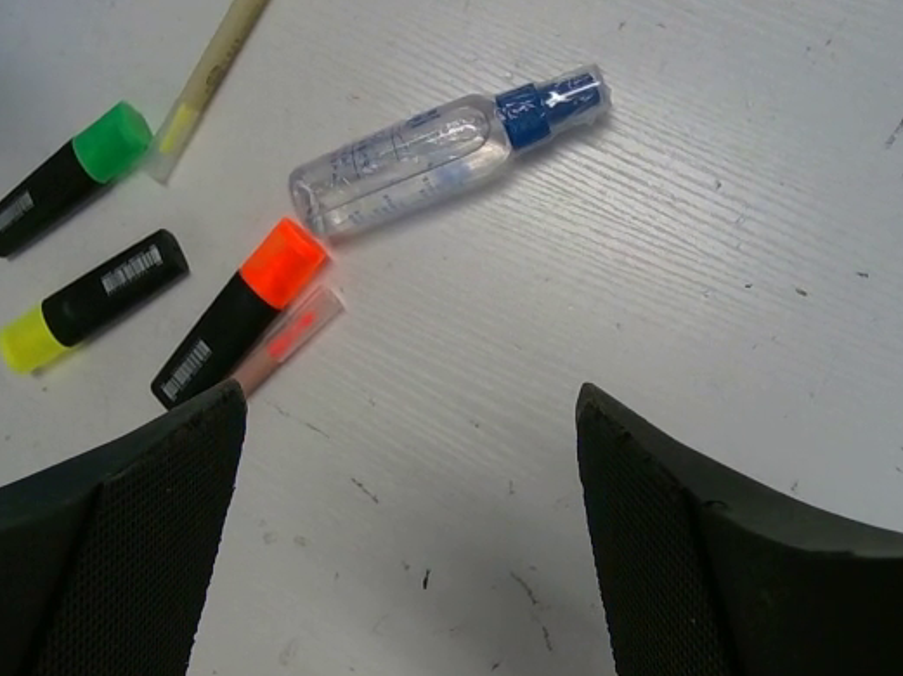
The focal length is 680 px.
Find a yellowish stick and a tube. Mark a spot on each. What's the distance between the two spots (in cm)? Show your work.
Yellowish stick: pixel (220, 61), depth ≈ 31.4 cm
Tube: pixel (446, 151), depth ≈ 26.3 cm
Offset in the image plane ≈ 11.8 cm
Depth offset = 31.4 - 26.3 = 5.1 cm
Total distance = √(offset in the image plane² + depth offset²) = √(11.8² + 5.1²) = 12.9 cm
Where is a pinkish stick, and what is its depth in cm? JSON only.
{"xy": [290, 331], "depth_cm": 30.3}
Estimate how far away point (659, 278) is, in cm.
27.1
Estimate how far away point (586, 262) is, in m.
0.278
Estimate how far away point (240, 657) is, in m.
0.317
